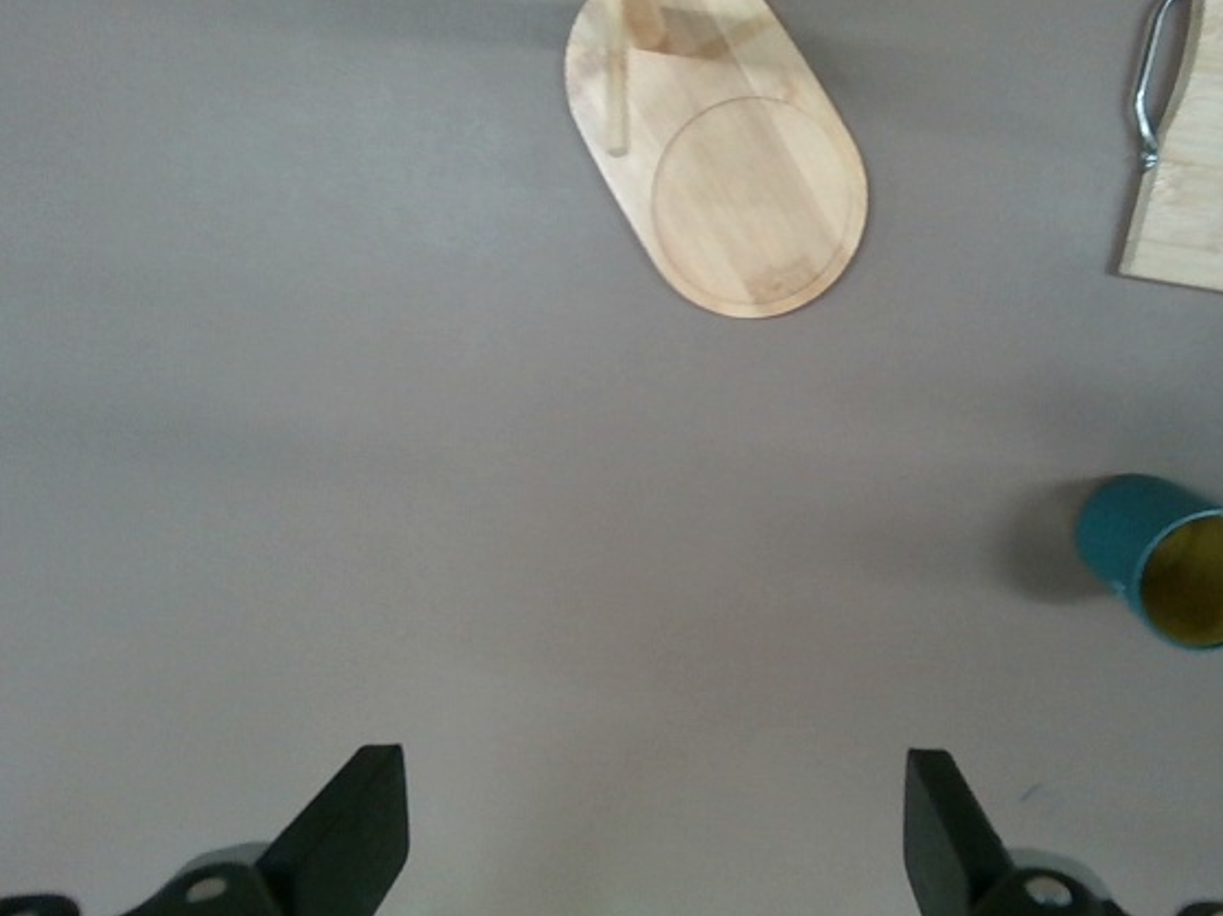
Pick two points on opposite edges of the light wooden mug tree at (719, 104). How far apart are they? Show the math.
Real size ≈ 13.3 cm
Edges: (603, 173), (800, 58)
Size in pixels = √((800 − 603)² + (173 − 58)²) = 228 px
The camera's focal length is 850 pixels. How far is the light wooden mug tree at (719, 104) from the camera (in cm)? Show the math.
Distance = focal length × real size / size in pixels = 850 × 13.3 / 228 = 49.6 cm
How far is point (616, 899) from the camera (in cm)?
64.2
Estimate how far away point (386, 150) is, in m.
0.53
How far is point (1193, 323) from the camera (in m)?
0.52
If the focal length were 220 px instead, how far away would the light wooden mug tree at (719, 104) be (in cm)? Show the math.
Distance = focal length × real size / size in pixels = 220 × 13.3 / 228 = 12.8 cm
